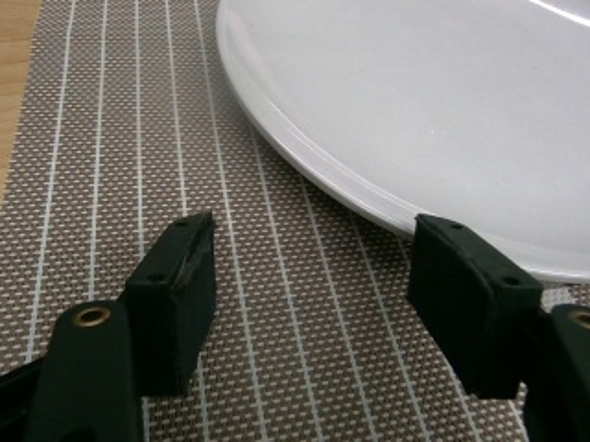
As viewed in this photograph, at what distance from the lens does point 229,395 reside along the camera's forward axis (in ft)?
0.31

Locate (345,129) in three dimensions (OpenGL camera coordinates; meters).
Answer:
(0.018, 0.032, -0.143)

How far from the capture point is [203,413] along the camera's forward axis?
9.2 centimetres

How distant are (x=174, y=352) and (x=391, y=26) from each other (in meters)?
0.17

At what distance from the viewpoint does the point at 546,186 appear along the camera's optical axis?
14.6 centimetres

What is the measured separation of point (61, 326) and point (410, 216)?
0.08 metres

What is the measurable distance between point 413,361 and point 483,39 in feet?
0.52

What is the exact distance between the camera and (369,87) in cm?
15.9

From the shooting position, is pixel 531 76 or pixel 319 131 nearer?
pixel 319 131

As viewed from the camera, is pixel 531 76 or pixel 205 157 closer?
pixel 205 157

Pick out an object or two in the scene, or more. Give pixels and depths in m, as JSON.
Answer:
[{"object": "white plate", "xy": [482, 118], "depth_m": 0.161}, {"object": "striped mat", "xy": [161, 139], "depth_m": 0.133}]

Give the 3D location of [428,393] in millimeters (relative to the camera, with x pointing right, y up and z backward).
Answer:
(34, -44, -103)

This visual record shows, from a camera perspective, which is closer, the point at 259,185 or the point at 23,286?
the point at 23,286

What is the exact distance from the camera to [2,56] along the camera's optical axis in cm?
14.2

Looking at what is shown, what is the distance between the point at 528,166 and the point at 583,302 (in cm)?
5.2

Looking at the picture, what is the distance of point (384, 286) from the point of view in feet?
0.39

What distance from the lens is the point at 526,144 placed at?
0.516 feet

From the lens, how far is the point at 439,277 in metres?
0.08
